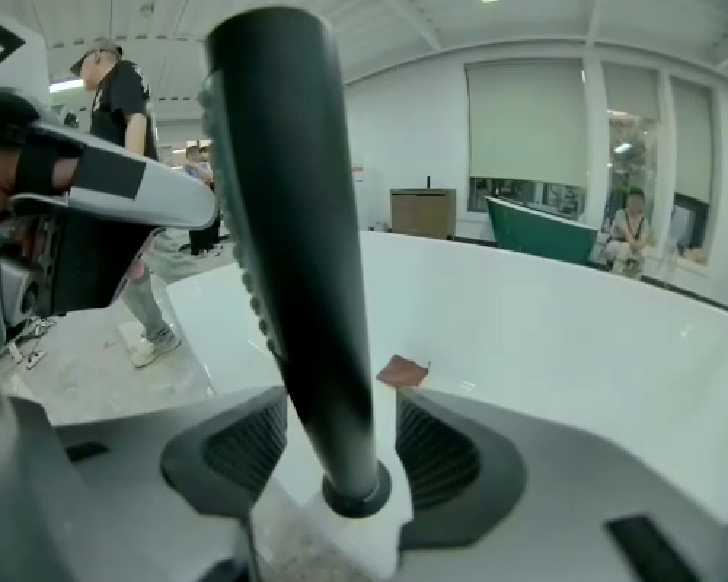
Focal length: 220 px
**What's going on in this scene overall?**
A gripper with ridged black pads is around a black, rod-like object above a large, glossy white basin that looks like a bathtub. Behind it is a white-walled room with tall windows and pale blinds, where a few people are standing or sitting. Part of another mechanical device shows at the left.

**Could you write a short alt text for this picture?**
A gripper's-eye view of a black cylindrical object held over a white tub in a bright room with people in the background.

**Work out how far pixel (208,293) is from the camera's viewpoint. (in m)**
0.42 meters.

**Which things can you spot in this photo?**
I can see a black cylindrical object, gripper jaws, a white tub, a reddish-brown flat piece, a green tub, a brown cabinet, windows with blinds, several people and part of another device.

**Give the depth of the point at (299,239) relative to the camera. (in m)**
0.08 meters.

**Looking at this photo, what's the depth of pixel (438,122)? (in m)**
2.45 meters.

